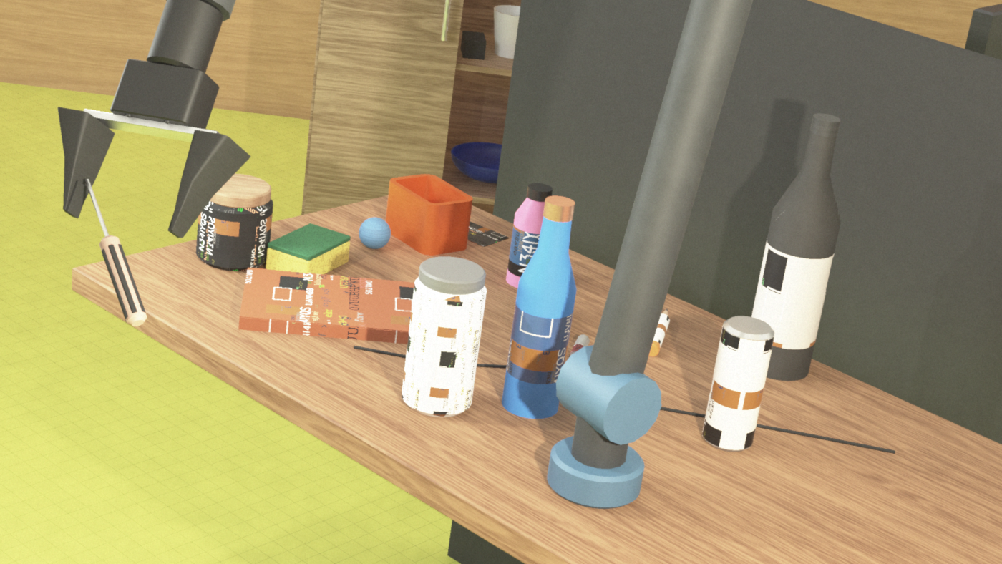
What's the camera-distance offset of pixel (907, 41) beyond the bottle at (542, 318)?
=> ~0.28 m
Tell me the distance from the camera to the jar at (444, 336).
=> ~1.79 m
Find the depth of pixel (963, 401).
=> ~2.14 m
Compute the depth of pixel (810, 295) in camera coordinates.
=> ~1.99 m
